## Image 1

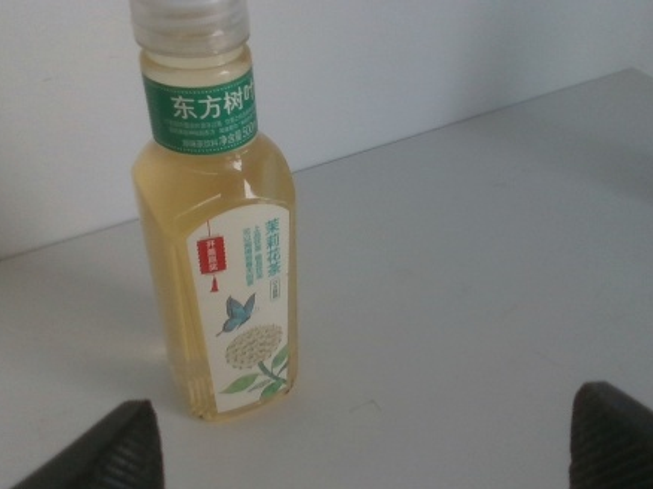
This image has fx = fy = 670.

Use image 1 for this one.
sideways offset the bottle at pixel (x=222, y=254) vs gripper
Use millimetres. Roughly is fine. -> 56 millimeters left
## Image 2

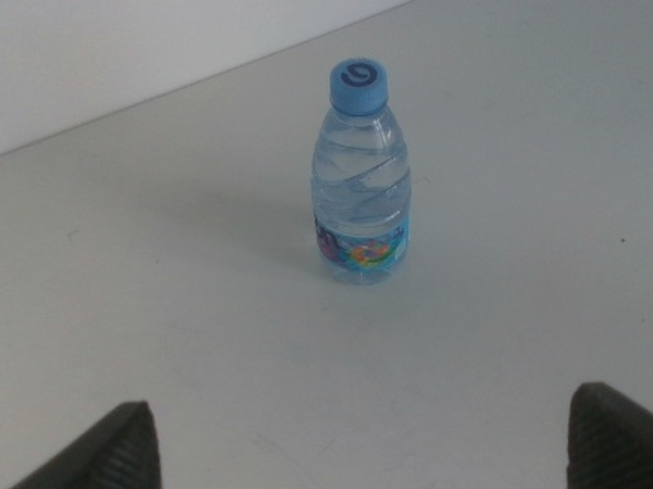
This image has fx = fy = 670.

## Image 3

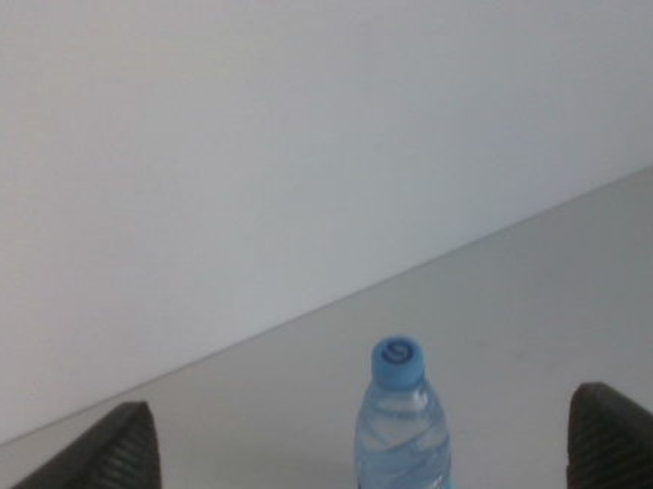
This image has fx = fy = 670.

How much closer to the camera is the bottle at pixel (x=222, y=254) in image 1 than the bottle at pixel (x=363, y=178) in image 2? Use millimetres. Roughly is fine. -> 128 millimeters
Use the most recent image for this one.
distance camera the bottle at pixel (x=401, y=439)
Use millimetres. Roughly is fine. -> approx. 418 millimeters
